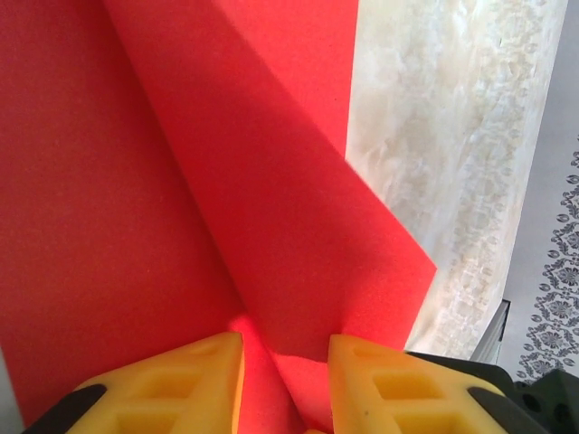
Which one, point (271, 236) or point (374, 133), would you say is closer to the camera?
point (271, 236)

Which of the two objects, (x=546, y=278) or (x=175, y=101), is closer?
(x=175, y=101)

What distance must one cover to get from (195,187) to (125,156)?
0.02 metres

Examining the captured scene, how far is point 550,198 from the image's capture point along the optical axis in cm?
52.2

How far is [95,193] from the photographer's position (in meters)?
0.06

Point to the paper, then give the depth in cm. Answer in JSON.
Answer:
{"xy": [272, 181], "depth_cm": 8.4}

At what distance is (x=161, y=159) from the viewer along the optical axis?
2.71 inches

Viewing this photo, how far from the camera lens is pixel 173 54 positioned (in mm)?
65

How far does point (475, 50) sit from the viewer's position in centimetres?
19.8

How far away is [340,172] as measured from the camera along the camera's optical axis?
0.09 meters

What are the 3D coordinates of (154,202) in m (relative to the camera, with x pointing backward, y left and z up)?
(-0.069, 0.025, 0.004)

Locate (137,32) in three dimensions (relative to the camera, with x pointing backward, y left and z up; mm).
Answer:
(-61, 25, 33)

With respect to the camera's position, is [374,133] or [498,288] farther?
[498,288]

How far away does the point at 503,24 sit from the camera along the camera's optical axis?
228mm

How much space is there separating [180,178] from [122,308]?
28mm

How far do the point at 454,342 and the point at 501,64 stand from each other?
0.787 feet

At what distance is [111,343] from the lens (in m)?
0.07
